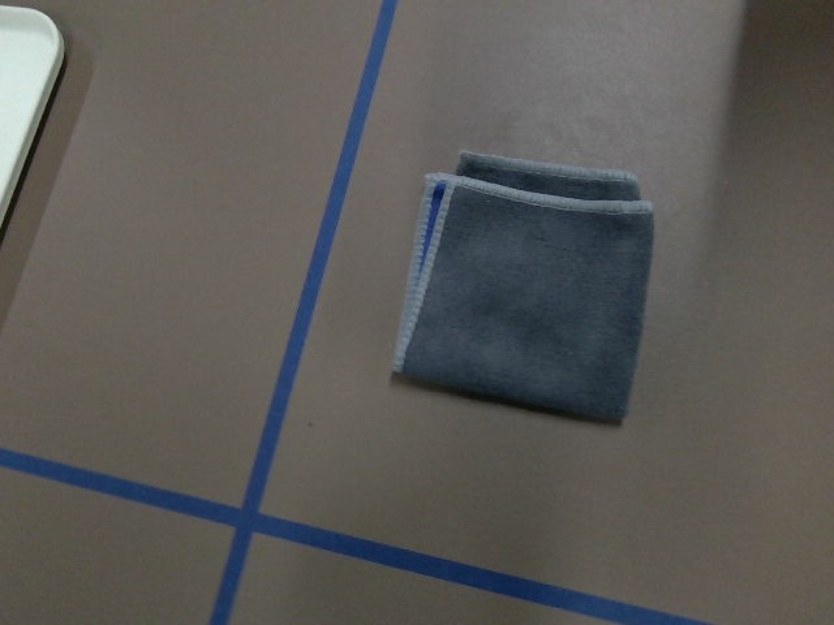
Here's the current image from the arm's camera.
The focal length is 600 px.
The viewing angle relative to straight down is 14 deg.
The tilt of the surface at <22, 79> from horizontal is 1 deg.
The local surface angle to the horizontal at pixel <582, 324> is 2 deg.
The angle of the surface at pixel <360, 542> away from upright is 90 deg.
